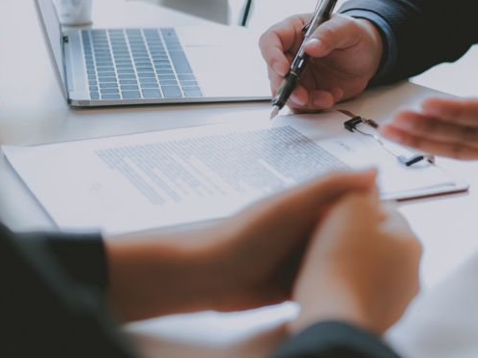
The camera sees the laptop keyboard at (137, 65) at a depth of 703 mm.
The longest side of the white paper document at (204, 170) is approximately 292 mm.
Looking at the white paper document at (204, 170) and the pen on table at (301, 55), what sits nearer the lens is the white paper document.
